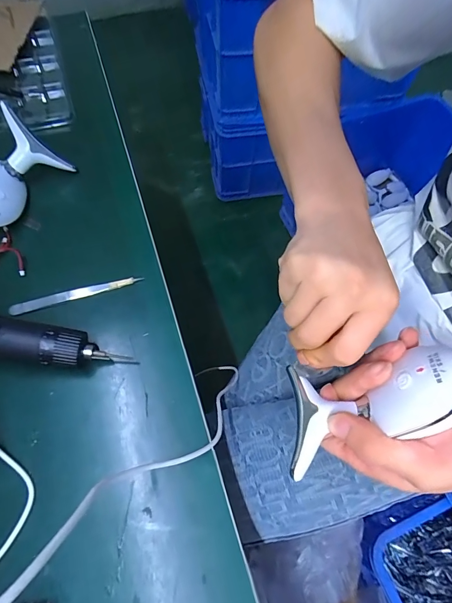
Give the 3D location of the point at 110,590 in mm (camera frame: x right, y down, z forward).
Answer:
(-82, 206, 240)

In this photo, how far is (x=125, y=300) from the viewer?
0.338 m

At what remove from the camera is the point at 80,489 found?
260mm

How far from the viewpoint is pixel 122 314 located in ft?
1.090

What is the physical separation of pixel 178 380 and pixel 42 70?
0.463m

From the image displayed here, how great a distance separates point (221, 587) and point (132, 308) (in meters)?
0.236

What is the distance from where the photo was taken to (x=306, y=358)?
0.256m

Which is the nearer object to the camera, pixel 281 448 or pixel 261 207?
pixel 281 448

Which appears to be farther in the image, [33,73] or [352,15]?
[33,73]

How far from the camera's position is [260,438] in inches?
14.20

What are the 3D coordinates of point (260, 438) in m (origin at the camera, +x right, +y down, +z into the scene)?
(0.036, 0.145, 0.360)

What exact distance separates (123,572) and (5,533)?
0.298ft

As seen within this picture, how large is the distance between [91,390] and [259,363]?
0.224 meters

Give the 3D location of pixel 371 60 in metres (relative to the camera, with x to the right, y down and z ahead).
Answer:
(0.128, -0.211, 0.303)

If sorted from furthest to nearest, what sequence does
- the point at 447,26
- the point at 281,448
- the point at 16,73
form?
the point at 16,73
the point at 281,448
the point at 447,26

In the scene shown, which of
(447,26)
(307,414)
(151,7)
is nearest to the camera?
(307,414)

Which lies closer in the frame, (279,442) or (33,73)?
(279,442)

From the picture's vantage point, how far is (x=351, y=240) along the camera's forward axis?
0.233 m

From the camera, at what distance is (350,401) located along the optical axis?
0.242 m

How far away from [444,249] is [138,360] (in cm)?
31.1

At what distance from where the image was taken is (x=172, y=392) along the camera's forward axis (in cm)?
30.5

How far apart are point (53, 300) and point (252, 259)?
0.943 meters

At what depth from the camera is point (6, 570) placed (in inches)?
9.27
